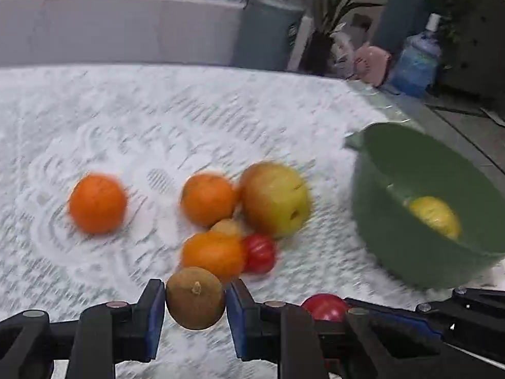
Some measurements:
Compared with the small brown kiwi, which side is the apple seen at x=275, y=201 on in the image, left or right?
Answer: Right.
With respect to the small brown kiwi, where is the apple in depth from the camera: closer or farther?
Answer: Farther.
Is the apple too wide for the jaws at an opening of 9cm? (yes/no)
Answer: No.
